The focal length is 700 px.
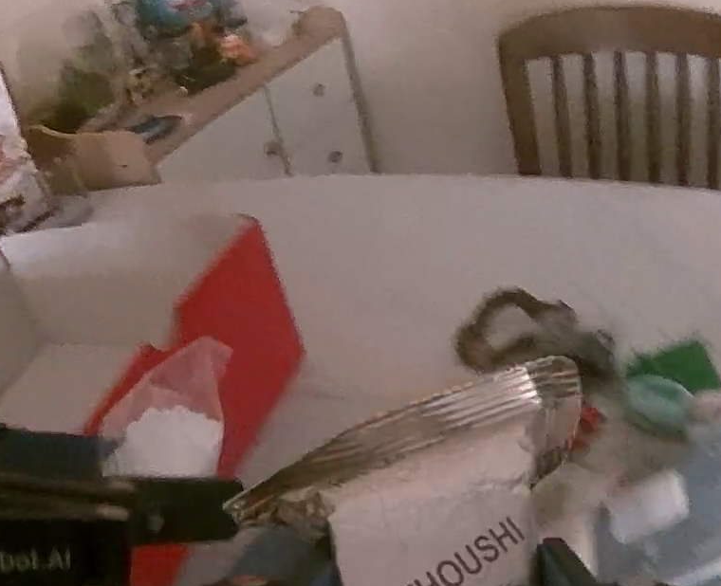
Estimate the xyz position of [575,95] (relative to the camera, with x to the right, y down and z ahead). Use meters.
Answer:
(0.356, -0.346, 1.141)

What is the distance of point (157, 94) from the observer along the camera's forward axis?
114.9cm

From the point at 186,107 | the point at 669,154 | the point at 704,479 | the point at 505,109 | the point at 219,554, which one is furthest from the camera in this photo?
the point at 505,109

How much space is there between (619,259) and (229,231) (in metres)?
0.275

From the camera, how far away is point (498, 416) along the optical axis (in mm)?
150

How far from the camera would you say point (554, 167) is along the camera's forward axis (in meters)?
1.217

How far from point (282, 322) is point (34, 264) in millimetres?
242

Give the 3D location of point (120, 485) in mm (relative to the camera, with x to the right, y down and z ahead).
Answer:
(-58, 44, 157)

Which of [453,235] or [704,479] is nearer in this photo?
[704,479]

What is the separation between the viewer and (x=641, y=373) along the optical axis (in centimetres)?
38.9

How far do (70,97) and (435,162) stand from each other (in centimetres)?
71.9

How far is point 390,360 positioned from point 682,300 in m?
0.200

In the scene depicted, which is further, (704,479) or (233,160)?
(233,160)

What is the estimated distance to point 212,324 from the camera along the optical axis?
1.273 ft

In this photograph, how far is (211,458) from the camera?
231 mm

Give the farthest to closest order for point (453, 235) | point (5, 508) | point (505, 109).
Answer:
point (505, 109) > point (453, 235) > point (5, 508)

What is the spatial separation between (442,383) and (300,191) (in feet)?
1.149

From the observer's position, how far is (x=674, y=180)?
3.763ft

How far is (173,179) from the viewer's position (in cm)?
91.2

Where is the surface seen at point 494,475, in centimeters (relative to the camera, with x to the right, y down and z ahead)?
(2.7, 3.6, 13.6)

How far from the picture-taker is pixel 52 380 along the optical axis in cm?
53.6

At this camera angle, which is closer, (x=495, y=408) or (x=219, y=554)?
(x=495, y=408)

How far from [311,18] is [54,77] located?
1.642 ft
